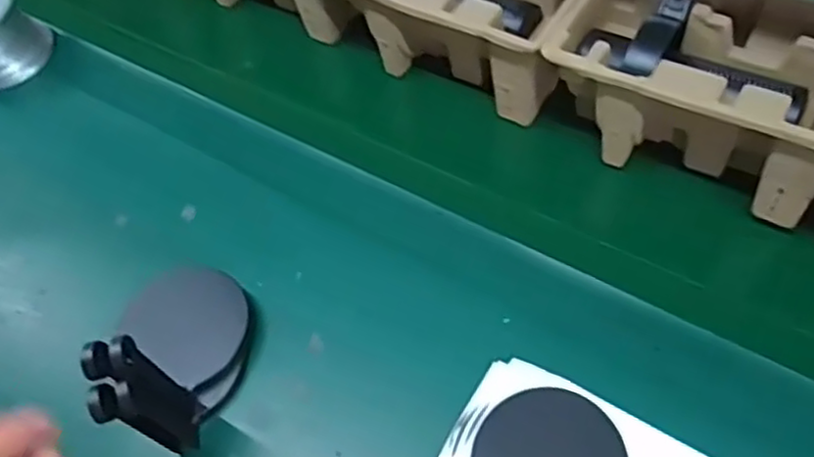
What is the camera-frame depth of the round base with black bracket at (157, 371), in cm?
43.2
